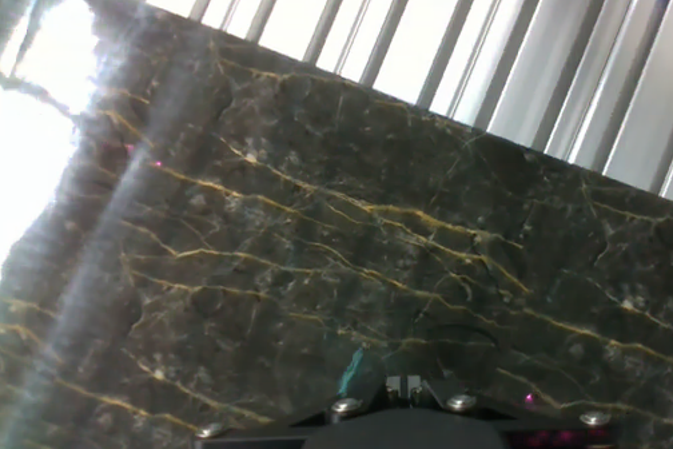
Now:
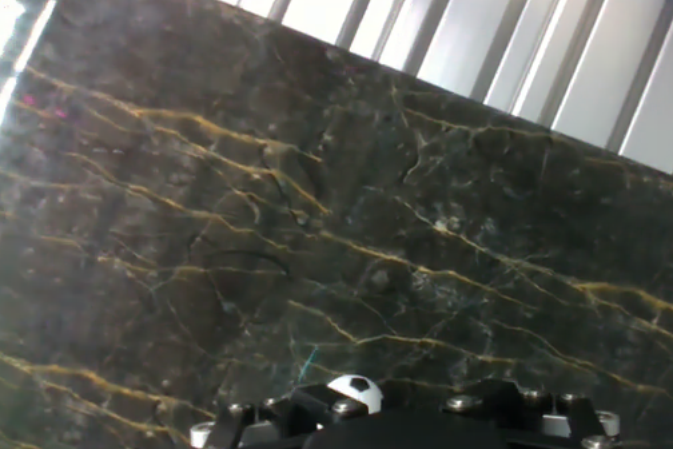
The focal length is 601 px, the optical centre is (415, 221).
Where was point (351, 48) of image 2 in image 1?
[546, 150]
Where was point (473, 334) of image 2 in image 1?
[658, 400]
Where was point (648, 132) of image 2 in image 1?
out of view
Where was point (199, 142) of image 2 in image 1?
[420, 232]
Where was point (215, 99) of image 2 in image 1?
[433, 196]
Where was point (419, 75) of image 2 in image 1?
[605, 171]
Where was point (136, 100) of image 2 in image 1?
[368, 198]
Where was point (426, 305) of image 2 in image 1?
[617, 374]
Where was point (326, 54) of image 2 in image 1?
[524, 156]
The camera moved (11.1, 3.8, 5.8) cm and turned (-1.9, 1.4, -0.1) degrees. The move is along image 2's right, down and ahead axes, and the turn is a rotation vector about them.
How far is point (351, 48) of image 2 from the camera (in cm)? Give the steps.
Match in image 1: (546, 150)
Lens distortion: small
With the camera's turn undone = (546, 150) rotated by (1.9, -1.4, 0.1) degrees = (531, 130)
Parallax in x = 531 - 351 = 180 px
Pixels from centre = 531 - 415 = 116 px
Depth = (focal length × move right - pixels from centre × move ahead) / parallax = (601 × 11.1 - 116 × 5.8) / 180 = (6671.1 - 672.8) / 180 = 5998.3 / 180 = 33.3 cm
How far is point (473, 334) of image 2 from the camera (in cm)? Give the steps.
Match in image 1: (658, 400)
Lens distortion: small
With the camera's turn undone = (658, 400) rotated by (1.9, -1.4, 0.1) degrees = (639, 377)
Parallax in x = 639 - 473 = 166 px
Pixels from centre = 639 - 415 = 224 px
Depth = (focal length × move right - pixels from centre × move ahead) / parallax = (601 × 11.1 - 224 × 5.8) / 166 = (6671.1 - 1299.2) / 166 = 5371.9 / 166 = 32.4 cm
